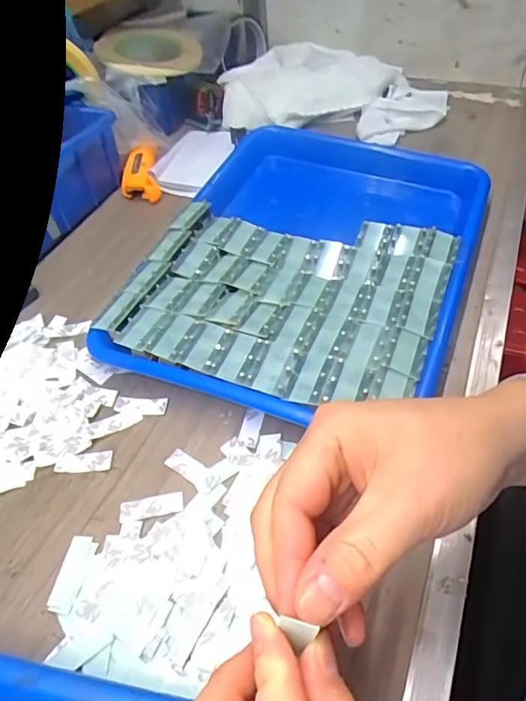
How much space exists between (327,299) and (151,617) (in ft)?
0.744

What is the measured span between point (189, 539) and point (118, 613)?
0.051 m

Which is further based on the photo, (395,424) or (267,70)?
(267,70)

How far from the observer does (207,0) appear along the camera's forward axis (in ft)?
2.166

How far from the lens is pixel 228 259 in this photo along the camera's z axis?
388mm

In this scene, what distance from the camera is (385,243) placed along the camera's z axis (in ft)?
1.263

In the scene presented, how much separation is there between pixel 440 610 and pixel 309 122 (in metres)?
0.531

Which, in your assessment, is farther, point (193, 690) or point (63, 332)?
point (63, 332)

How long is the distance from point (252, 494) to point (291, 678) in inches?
5.82

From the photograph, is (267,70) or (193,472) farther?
(267,70)

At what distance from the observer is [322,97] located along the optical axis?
0.577 meters

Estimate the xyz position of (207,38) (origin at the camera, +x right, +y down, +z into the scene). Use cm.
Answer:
(-6.7, -37.5, 57.2)

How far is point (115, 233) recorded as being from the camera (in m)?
0.483

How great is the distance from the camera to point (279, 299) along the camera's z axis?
354mm

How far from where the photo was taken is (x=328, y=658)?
0.159 meters

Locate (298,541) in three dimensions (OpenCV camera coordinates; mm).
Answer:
(13, 69, 171)

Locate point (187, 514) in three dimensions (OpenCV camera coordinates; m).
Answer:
(-0.045, 0.099, 0.287)

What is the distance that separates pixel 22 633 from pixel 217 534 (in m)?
0.114

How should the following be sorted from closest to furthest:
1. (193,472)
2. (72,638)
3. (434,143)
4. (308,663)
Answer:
1. (308,663)
2. (72,638)
3. (193,472)
4. (434,143)

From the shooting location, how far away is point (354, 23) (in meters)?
0.627

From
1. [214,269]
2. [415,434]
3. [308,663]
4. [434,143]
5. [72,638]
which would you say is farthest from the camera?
[434,143]

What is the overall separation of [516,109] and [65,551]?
2.218 feet

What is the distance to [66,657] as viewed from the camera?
0.803ft
